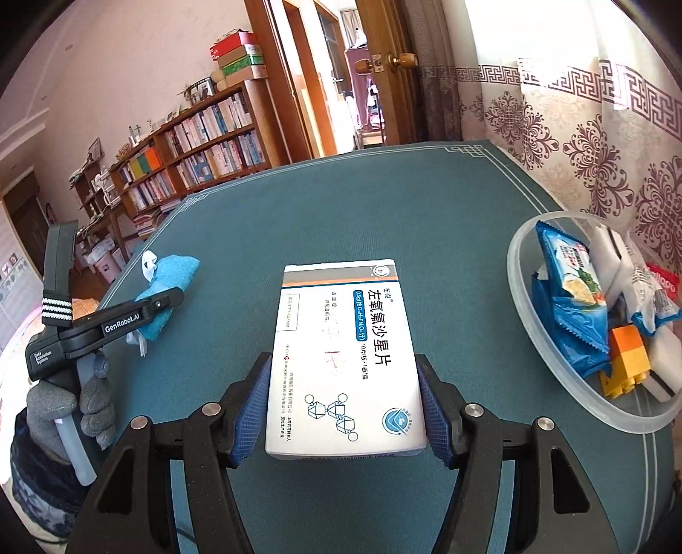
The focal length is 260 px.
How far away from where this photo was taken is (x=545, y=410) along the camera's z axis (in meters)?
0.116

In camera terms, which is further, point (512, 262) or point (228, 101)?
point (228, 101)

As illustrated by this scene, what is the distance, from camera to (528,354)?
5.78 inches

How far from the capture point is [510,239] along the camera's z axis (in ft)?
0.750

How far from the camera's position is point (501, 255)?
0.216 meters

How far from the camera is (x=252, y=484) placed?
128 millimetres

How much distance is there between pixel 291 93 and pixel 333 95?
4.985 feet

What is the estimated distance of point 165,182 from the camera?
4.968 feet

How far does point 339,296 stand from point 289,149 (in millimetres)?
1569

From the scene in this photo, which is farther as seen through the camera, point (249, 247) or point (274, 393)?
point (249, 247)

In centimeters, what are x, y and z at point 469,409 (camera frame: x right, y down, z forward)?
(4.2, 4.0, 7.3)

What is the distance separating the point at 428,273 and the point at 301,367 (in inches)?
6.13

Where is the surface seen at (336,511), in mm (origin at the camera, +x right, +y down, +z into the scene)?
(-3, 127, 110)

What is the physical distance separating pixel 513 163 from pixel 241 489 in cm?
55.4

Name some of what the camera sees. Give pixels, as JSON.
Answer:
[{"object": "orange-yellow block toy", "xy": [627, 358]}]

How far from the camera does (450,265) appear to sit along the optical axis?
8.77 inches

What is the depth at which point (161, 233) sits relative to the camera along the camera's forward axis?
18.78 inches

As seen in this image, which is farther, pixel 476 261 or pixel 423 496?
pixel 476 261
